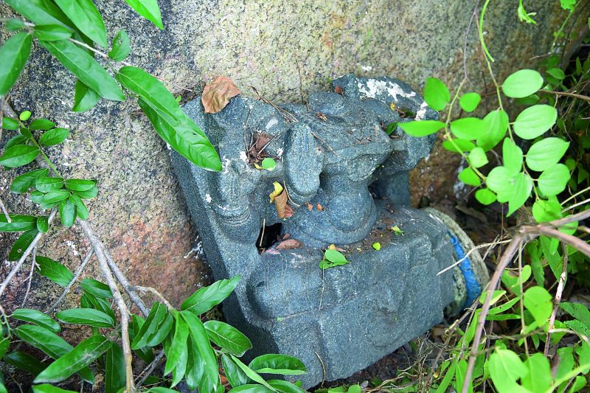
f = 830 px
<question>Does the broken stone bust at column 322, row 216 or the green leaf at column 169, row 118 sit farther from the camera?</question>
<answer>The broken stone bust</answer>
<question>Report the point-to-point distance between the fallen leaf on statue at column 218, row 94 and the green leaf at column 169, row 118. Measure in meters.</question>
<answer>0.19 metres</answer>
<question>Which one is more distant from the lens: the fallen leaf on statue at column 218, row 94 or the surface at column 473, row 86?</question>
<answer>The surface at column 473, row 86</answer>
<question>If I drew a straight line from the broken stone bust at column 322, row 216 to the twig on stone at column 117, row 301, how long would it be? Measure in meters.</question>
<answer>0.37 metres</answer>
